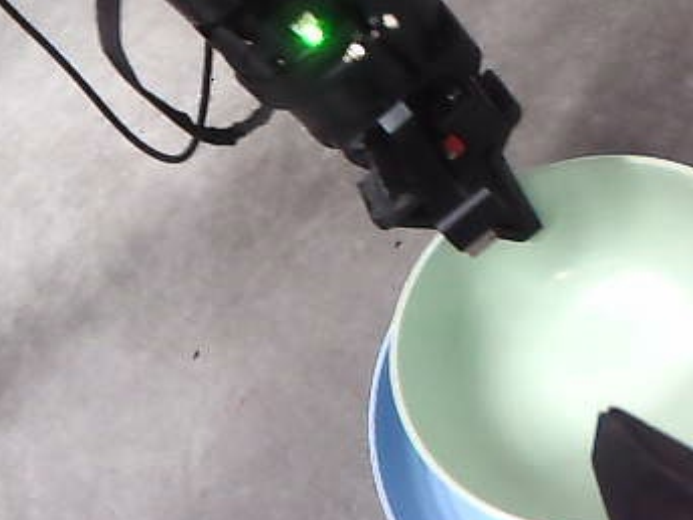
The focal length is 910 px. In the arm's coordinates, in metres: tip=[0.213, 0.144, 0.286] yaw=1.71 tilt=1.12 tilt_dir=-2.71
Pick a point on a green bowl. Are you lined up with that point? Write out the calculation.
Green bowl: at (657, 303)
Going straight down, the gripper lands: below the picture
Error right in the picture ≈ 0.042 m
Error up in the picture ≈ 0.148 m
Picture right, in the arm's axes = (cos(yaw), sin(yaw)) = (cos(1.71), sin(1.71)) = (-0.139, 0.990)
Picture up, in the arm's axes = (-sin(yaw), cos(yaw)) = (-0.990, -0.139)
Move = error right * picture right + error up * picture up = 0.042 * (-0.139, 0.990) + 0.148 * (-0.990, -0.139) = (-0.152, 0.021) m
New position = tip + move = (0.213, 0.144) + (-0.152, 0.021) = (0.061, 0.165) m
Distance to move = sqrt((-0.152)^2 + 0.021^2) = 0.153 m
Lined up (within 0.02 m)? 0.153 >= 0.02, so no
